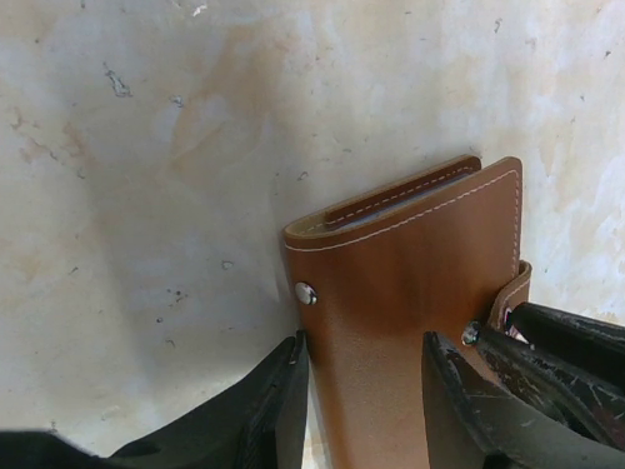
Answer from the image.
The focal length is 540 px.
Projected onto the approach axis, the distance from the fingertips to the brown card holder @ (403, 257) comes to 1.6 cm.
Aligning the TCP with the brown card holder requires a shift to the right.
